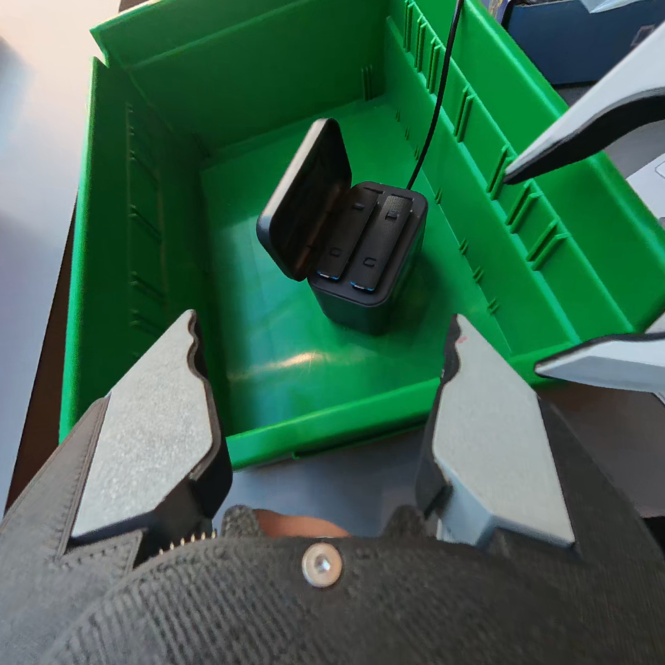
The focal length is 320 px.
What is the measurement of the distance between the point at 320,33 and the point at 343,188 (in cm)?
14.7

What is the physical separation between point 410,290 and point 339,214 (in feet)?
0.234

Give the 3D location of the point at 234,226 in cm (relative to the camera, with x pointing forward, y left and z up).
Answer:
(26.7, 8.1, 8.8)

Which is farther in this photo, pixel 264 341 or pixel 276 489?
pixel 264 341

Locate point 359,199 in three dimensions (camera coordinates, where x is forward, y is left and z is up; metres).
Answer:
(0.183, -0.015, 0.074)

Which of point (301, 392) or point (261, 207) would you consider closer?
point (301, 392)

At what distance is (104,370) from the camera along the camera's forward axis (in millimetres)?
135

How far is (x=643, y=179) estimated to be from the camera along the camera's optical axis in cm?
21.6

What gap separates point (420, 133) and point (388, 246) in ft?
0.424

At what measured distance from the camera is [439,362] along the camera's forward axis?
201mm

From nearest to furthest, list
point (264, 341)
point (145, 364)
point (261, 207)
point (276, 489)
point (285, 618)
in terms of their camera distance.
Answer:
point (285, 618), point (145, 364), point (276, 489), point (264, 341), point (261, 207)

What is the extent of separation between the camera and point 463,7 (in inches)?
6.45

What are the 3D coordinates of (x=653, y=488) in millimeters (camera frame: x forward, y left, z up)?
(163, -159, -77)

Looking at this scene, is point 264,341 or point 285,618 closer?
point 285,618

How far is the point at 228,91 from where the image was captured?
0.264 meters

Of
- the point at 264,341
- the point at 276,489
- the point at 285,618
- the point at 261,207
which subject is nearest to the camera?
the point at 285,618

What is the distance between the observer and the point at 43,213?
0.201 m

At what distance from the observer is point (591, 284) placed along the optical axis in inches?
5.11

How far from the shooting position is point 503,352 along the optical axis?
7.73 inches

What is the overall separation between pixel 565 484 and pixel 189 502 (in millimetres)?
76

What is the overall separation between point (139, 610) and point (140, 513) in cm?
1.8

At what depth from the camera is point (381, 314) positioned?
18.2 centimetres

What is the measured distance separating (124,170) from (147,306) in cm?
8.9
